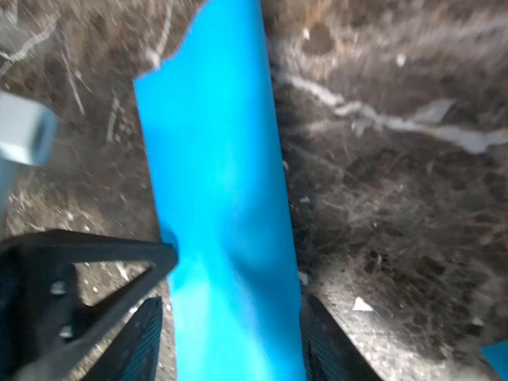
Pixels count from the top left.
### Sideways, where's the paper at x=221, y=166 compared to the fingertips?
It comes to 0.004 m to the left.

### how far ahead of the gripper tips is the paper at x=221, y=166 along its axis
I'd say 0.058 m.

### In the end effector's frame, what's the up/down move from the current aim to the paper at x=221, y=166?
The paper at x=221, y=166 is 0.025 m up.

